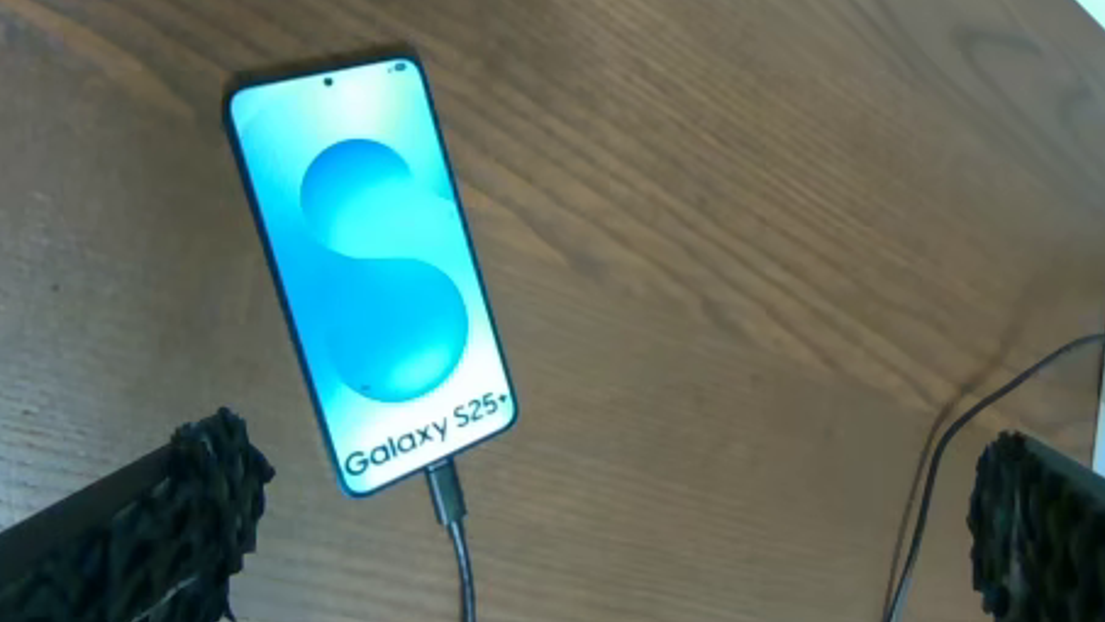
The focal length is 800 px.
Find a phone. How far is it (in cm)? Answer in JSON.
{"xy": [335, 135], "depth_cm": 29.5}
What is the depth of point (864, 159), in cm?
47.5
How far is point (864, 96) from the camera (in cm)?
47.9
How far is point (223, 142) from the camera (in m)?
0.282
